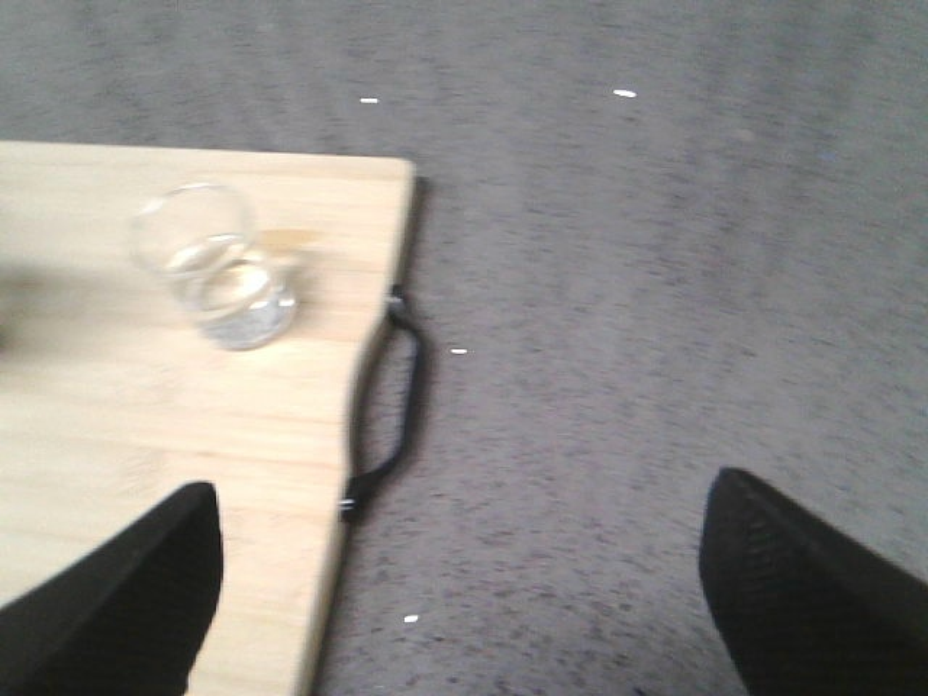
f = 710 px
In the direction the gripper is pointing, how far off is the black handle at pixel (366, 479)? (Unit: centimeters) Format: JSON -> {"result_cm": 14.9}
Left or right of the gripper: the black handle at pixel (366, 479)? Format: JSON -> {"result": "left"}
